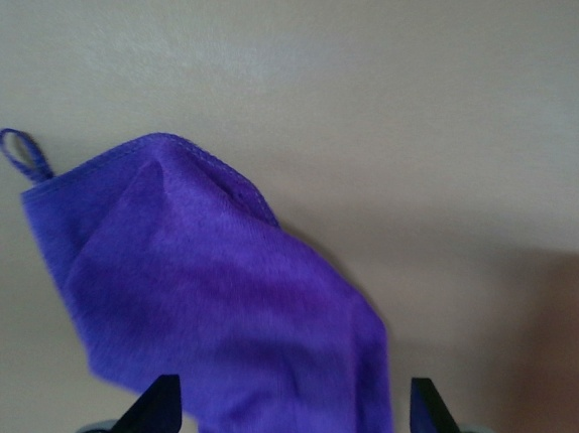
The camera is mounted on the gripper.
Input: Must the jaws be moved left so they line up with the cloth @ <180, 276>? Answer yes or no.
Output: Yes
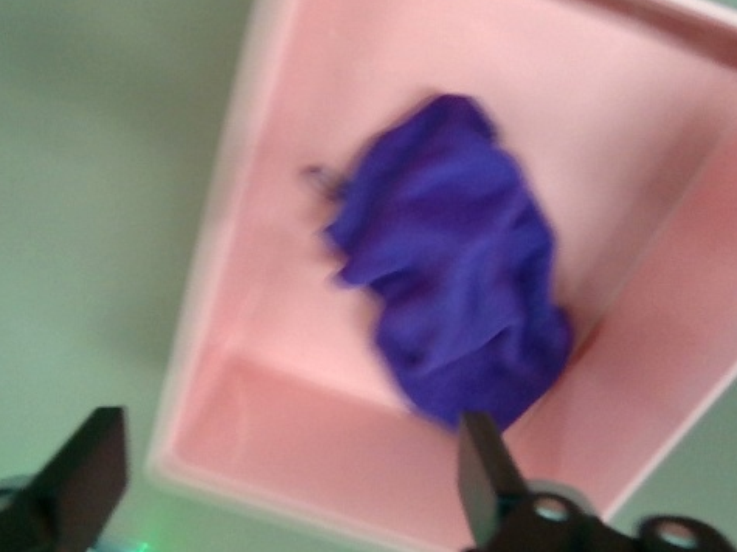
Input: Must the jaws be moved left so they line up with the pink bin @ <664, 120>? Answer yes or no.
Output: No
